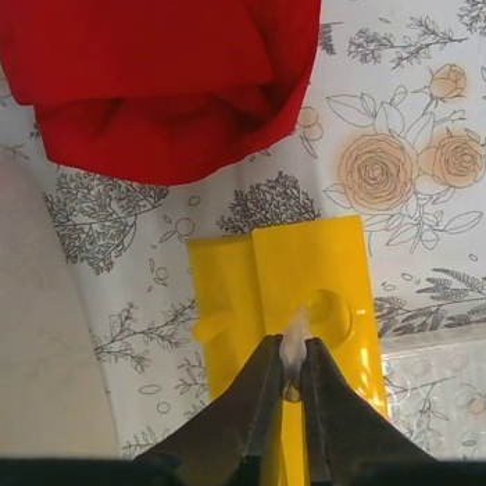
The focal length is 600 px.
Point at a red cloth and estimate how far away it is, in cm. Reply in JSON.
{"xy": [154, 25], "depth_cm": 24.4}
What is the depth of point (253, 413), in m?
0.093
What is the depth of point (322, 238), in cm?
20.8
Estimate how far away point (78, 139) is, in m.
0.270
